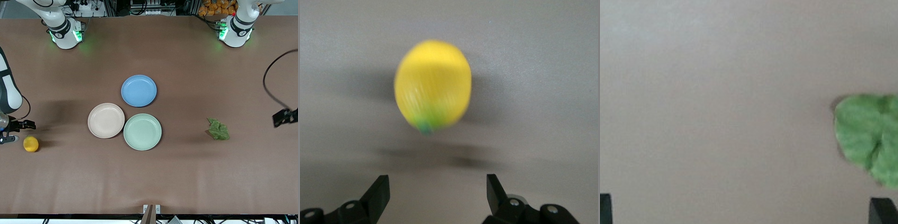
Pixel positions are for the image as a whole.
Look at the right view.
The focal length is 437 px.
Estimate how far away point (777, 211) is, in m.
0.549
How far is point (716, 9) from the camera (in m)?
0.537
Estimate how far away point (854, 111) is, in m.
0.520
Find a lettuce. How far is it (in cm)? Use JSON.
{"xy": [880, 138], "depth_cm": 52.2}
